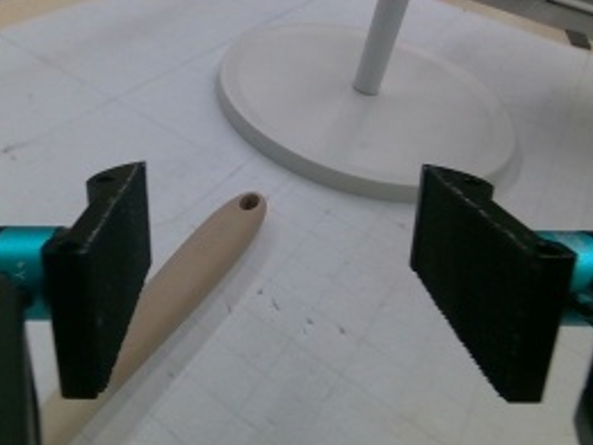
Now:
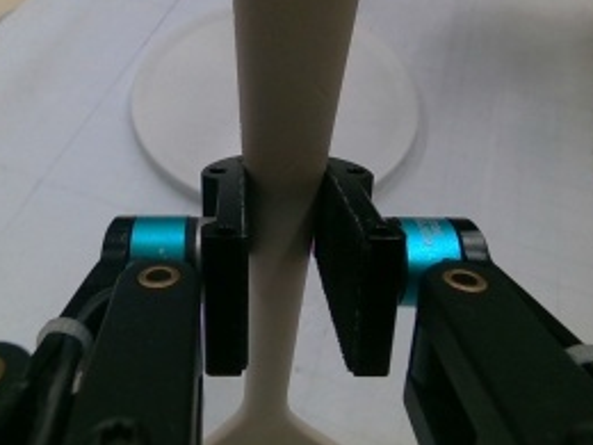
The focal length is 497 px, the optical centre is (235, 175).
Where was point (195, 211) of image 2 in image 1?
[260, 161]
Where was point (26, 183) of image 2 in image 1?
[98, 98]
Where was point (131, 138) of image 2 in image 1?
[211, 92]
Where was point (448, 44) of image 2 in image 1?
[547, 108]
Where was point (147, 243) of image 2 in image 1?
on the gripper
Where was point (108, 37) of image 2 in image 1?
[211, 21]
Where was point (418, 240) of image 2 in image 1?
on the gripper
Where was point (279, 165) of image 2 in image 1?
moved
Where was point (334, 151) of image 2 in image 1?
[418, 148]
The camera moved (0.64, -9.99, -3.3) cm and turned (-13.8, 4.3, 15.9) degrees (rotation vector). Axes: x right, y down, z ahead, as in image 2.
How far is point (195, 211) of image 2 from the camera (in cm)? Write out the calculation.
Same point in image 1: (260, 161)
Lens distortion: small
Without the rotation = (260, 161) rotated by (13.8, -4.3, -15.9) degrees = (201, 38)
Shift in y = 38 - 211 = -173 px
Pixels from centre = 38 - 175 = -137 px
Depth = (focal length * move down - pixels from centre * move ahead) / shift = (497 * (-9.99) - (-137) * (-3.3)) / (-173) = (-4965.03 - 452.1) / (-173) = -5417.13 / (-173) = 31.3 cm
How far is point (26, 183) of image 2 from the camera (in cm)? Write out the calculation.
Same point in image 1: (98, 98)
Lens distortion: small
Without the rotation = (98, 98) rotated by (13.8, -4.3, -15.9) degrees = (13, 17)
Shift in y = 17 - 183 = -166 px
Pixels from centre = 17 - 175 = -158 px
Depth = (focal length * move down - pixels from centre * move ahead) / shift = (497 * (-9.99) - (-158) * (-3.3)) / (-166) = (-4965.03 - 521.4) / (-166) = -5486.43 / (-166) = 33.1 cm
